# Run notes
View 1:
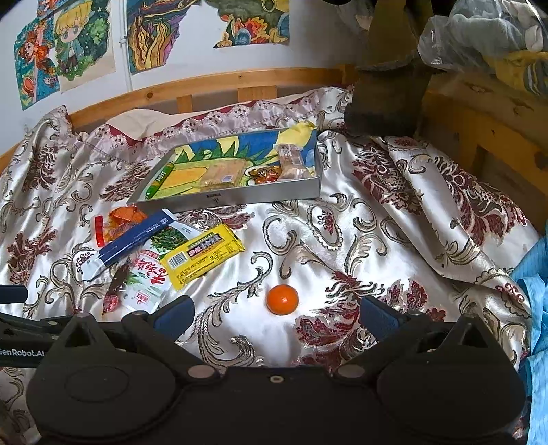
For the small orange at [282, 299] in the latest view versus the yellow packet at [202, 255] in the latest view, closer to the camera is the small orange.
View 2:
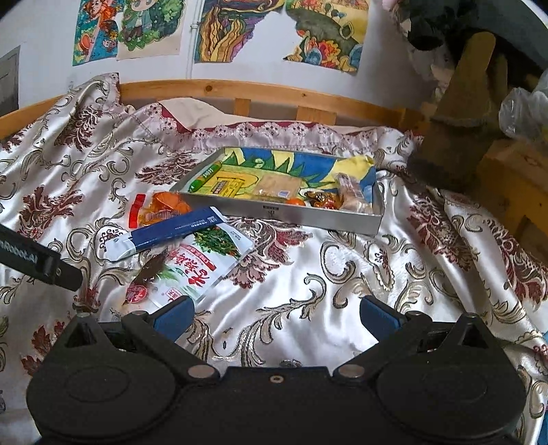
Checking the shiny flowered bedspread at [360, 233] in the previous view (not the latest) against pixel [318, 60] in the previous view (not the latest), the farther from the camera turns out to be pixel [318, 60] in the previous view (not the latest).
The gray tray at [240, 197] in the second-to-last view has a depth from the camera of 39.9 cm.
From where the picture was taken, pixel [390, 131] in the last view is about 58.6 cm away.
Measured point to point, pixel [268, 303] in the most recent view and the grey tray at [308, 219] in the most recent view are 15.7 cm apart.
